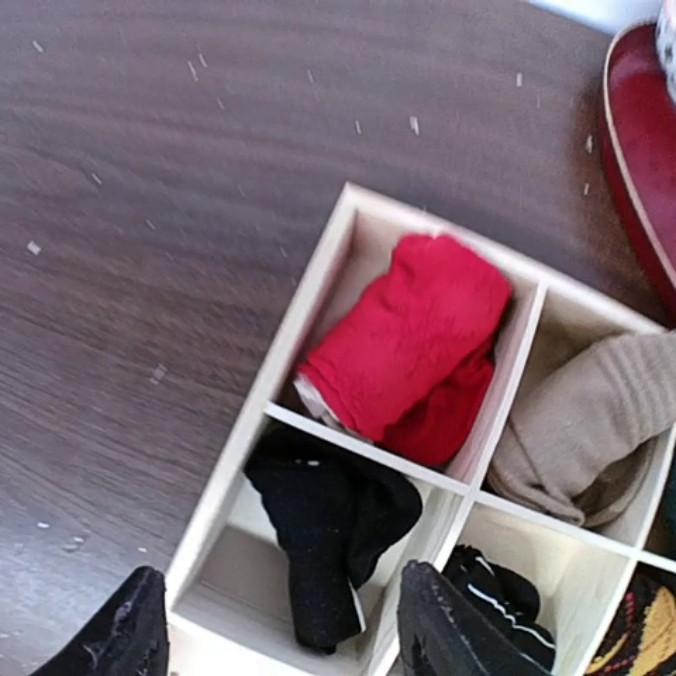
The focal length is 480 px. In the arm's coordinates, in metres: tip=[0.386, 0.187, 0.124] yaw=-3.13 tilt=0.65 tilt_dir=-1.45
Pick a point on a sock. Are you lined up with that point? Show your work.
Sock: at (304, 486)
Where the gripper would land if lowered vertically: (299, 534)
Error right in the image ≈ 0.002 m
Error up in the image ≈ 0.018 m
Image right, in the arm's axes = (cos(yaw), sin(yaw)) = (cos(-3.13), sin(-3.13)) = (-1.000, -0.012)
Image up, in the arm's axes = (-sin(yaw), cos(yaw)) = (0.012, -1.000)
Move = error right · image right + error up · image up = 0.002 · (-1.000, -0.012) + 0.018 · (0.012, -1.000) = (-0.002, -0.018) m
Goal = tip + move = (0.386, 0.187) + (-0.002, -0.018) = (0.384, 0.169) m
Distance to move = √((-0.002)² + (-0.018)²) = 0.018 m
Lined up (within 0.02 m)? 0.018 < 0.02, so yes
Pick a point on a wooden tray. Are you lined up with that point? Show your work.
Wooden tray: at (230, 613)
Where the gripper would land if lowered vertically: (299, 534)
Error right in the image ≈ -0.030 m
Error up in the image ≈ -0.040 m
Image right, in the arm's axes = (cos(yaw), sin(yaw)) = (cos(-3.13), sin(-3.13)) = (-1.000, -0.012)
Image up, in the arm's axes = (-sin(yaw), cos(yaw)) = (0.012, -1.000)
Move = error right · image right + error up · image up = -0.030 · (-1.000, -0.012) + (-0.040) · (0.012, -1.000) = (0.030, 0.040) m
Goal = tip + move = (0.386, 0.187) + (0.030, 0.040) = (0.416, 0.227) m
Distance to move = √(0.030² + 0.040²) = 0.050 m
Lined up (within 0.02 m)? 0.050 ≥ 0.02, so no
